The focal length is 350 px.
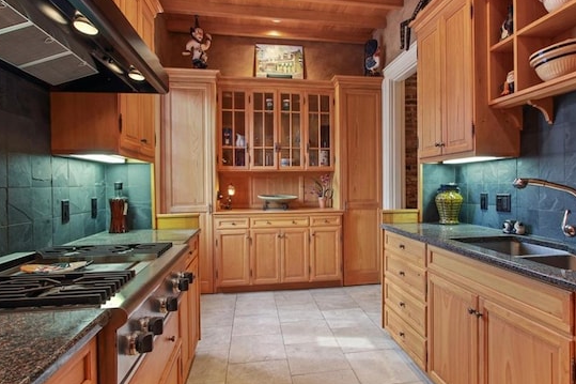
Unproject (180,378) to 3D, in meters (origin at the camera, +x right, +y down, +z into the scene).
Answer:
(-0.55, 0.95, 1.85)

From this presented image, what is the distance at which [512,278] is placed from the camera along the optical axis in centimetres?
131

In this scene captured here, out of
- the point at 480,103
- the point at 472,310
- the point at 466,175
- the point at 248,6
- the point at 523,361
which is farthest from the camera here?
the point at 248,6

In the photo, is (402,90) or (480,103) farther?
(402,90)

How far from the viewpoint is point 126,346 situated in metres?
1.02

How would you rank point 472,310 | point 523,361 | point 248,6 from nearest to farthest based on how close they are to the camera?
point 523,361 < point 472,310 < point 248,6

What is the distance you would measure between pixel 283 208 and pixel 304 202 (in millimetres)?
352

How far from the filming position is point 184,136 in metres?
3.79

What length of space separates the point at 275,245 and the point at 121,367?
292 centimetres

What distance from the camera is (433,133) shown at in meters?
2.43

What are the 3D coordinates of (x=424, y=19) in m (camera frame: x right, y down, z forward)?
(1.01, -1.27, 2.51)

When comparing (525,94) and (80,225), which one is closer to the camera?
(525,94)

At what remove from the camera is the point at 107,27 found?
110 centimetres

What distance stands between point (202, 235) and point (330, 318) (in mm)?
1615

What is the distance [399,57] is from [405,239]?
2041 mm

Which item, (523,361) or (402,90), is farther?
(402,90)

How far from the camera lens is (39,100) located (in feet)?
5.98

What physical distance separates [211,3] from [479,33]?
2.76 meters

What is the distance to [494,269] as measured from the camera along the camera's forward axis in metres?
1.40

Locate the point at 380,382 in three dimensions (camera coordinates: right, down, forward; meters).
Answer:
(0.56, 1.14, 2.09)

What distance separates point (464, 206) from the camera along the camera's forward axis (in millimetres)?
2598

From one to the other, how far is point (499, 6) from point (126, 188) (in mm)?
2851

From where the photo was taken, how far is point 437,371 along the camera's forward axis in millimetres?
1898
